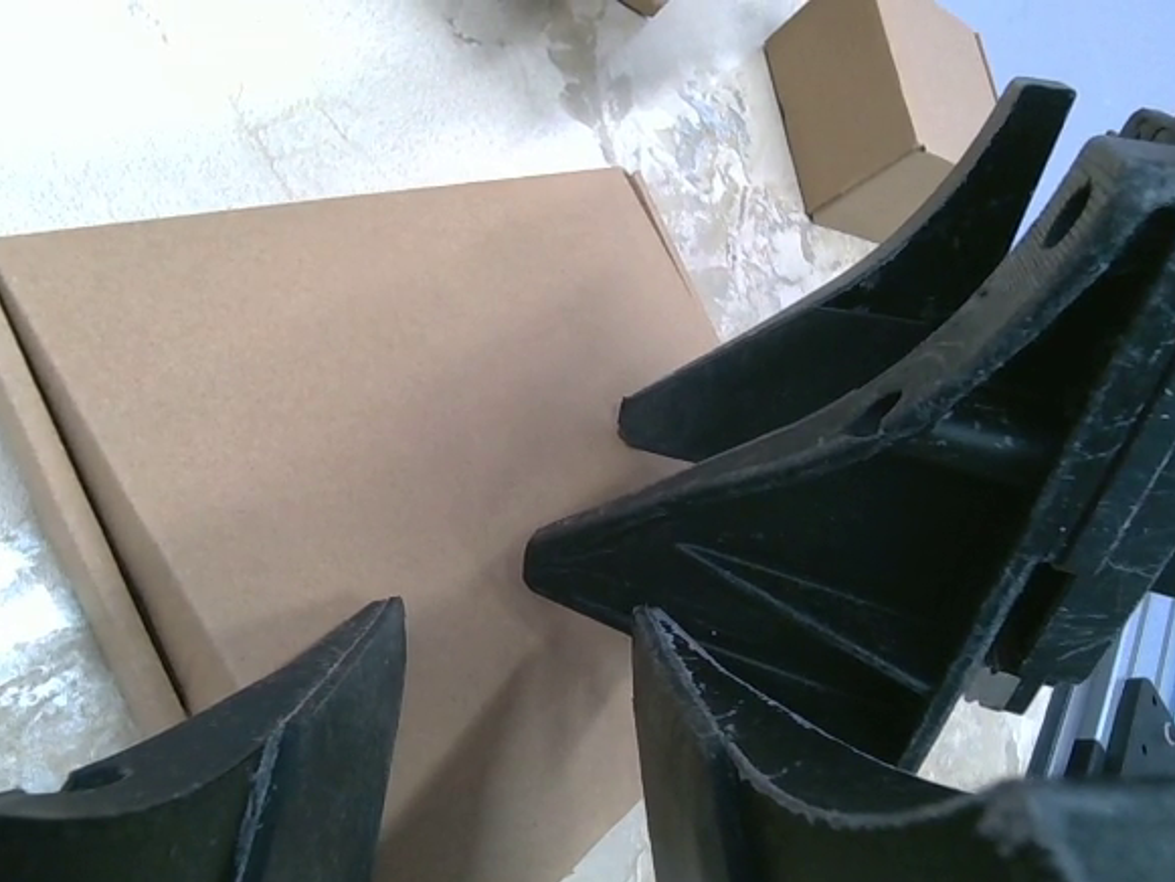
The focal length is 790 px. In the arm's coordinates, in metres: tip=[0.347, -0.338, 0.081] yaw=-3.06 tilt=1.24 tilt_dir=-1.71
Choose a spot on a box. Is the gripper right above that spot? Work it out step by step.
Box: at (884, 92)
Going straight down, the gripper lands at: (461, 636)
Error right in the image: about 0.198 m
Error up in the image: about 0.261 m
Image right, in the arm's axes = (cos(yaw), sin(yaw)) = (cos(-3.06), sin(-3.06)) = (-0.997, -0.082)
Image up, in the arm's axes = (-sin(yaw), cos(yaw)) = (0.082, -0.997)
Move = error right * image right + error up * image up = 0.198 * (-0.997, -0.082) + 0.261 * (0.082, -0.997) = (-0.176, -0.276) m
New position = tip + move = (0.347, -0.338) + (-0.176, -0.276) = (0.171, -0.614) m
Distance to move = sqrt((-0.176)^2 + (-0.276)^2) = 0.327 m
Lined up (within 0.02 m)? 0.327 >= 0.02, so no
